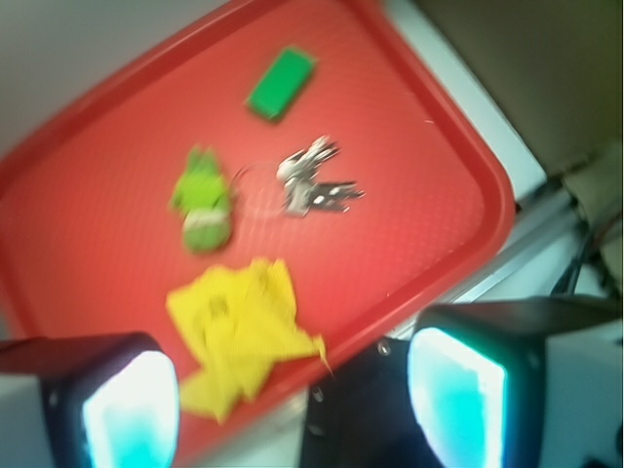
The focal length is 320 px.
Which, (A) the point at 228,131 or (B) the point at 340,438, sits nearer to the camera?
(B) the point at 340,438

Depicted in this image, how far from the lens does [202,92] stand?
276 millimetres

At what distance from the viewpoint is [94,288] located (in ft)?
0.862

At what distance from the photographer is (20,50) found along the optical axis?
25.3 centimetres

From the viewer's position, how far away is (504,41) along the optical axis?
0.233 meters

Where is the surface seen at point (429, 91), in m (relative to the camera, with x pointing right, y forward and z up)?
(0.109, 0.257, 0.121)

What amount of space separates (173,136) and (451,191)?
240 mm

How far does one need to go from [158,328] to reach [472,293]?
252 millimetres

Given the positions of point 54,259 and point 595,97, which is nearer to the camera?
point 595,97

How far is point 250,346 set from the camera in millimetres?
236

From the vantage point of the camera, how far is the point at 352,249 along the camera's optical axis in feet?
0.852

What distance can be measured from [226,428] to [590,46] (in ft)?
1.182

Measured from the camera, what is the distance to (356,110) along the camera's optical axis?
0.271 m

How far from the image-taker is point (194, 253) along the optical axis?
26.3 cm

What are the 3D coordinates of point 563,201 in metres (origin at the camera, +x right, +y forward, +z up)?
(0.221, 0.250, 0.031)

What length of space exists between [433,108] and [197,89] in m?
0.202

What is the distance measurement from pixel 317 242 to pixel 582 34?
0.751ft

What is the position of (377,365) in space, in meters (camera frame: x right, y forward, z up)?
(0.059, 0.231, -0.092)

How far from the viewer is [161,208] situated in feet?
0.878

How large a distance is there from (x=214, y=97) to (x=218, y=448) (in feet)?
0.958
